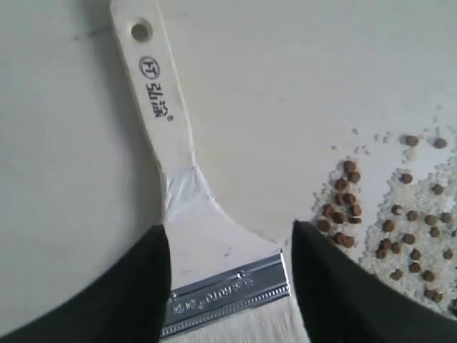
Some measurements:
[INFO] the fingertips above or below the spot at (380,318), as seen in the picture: above
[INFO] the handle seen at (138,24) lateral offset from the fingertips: left 1.8 inches
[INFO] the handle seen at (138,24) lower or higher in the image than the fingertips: higher
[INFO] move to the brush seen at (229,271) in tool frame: left 0.0 inches, down 2.4 inches and forward 2.5 inches
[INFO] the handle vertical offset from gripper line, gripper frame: up 2.8 inches
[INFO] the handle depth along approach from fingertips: 3.6 inches
